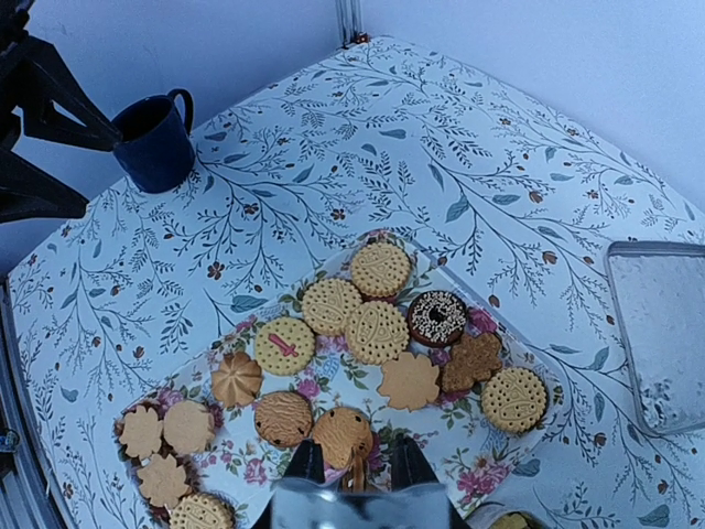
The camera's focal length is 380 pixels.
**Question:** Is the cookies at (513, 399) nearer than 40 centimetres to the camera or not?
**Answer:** yep

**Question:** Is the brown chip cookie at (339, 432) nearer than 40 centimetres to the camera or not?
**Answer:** yep

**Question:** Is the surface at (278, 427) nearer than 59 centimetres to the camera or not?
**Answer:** yep

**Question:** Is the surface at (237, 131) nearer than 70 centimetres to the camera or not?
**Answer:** yep

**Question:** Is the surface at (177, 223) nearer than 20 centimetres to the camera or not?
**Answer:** nope

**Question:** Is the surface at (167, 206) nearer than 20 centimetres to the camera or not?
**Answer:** nope

